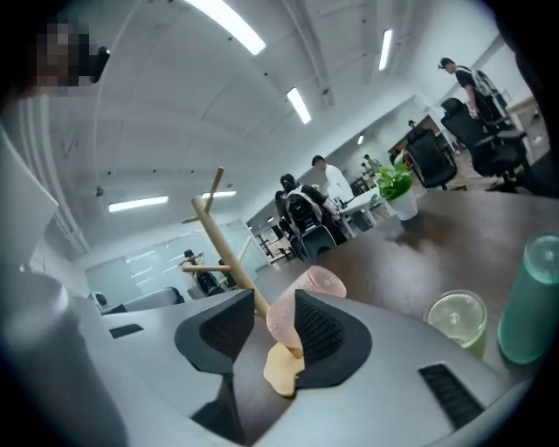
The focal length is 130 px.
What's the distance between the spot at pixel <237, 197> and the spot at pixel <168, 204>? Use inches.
About 105.7 in apart.

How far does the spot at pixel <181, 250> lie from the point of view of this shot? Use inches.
Close to 120.8 in.

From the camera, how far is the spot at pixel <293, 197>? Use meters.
Roughly 1.337 m.

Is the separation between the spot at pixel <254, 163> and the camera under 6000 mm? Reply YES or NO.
YES

